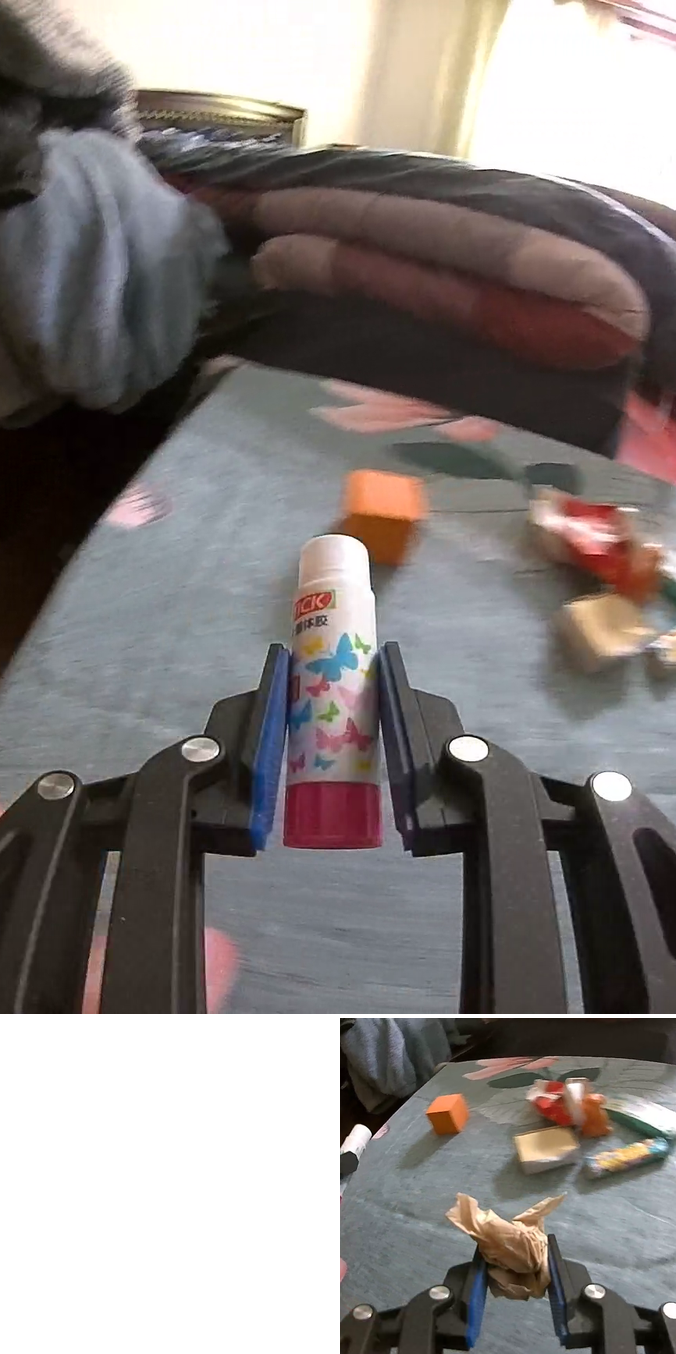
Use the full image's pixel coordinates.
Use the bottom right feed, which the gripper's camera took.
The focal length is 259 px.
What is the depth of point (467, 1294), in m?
0.079
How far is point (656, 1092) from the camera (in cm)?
27.7
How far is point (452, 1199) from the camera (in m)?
0.237
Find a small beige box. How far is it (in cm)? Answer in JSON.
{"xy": [547, 1151], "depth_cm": 22.5}
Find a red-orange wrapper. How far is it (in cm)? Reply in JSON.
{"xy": [568, 1105], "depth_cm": 23.2}
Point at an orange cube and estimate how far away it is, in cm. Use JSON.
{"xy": [448, 1114], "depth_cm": 28.5}
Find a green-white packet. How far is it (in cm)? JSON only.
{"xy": [648, 1117], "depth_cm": 23.1}
